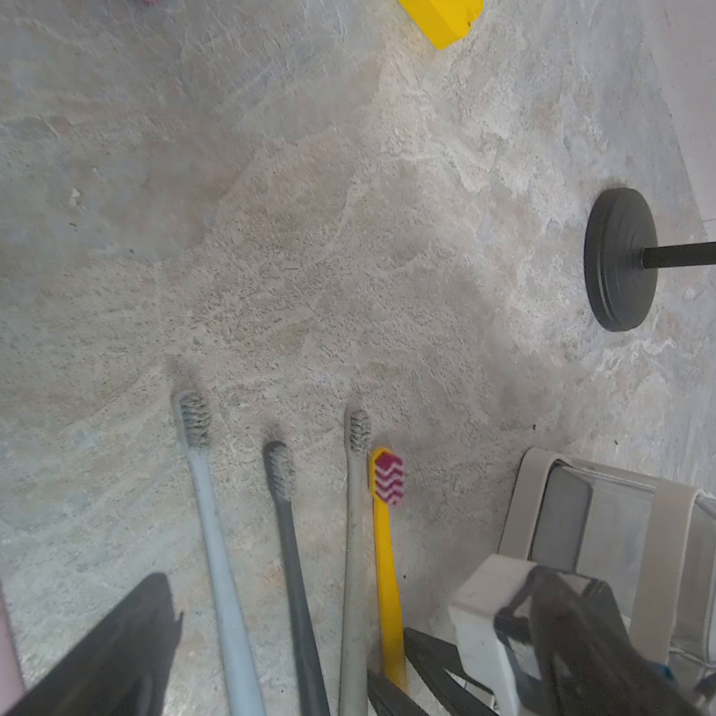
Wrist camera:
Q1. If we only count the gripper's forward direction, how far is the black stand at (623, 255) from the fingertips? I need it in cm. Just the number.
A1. 28.9

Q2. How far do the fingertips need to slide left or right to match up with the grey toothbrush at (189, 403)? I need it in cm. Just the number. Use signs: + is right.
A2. -5.8

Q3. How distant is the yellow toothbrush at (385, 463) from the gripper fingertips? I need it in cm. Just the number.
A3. 12.3

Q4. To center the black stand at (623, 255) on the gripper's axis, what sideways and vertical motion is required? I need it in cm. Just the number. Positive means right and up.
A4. 21.5, -3.1

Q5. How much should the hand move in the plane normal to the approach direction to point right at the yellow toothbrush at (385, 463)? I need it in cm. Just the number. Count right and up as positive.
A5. 1.4, -6.5

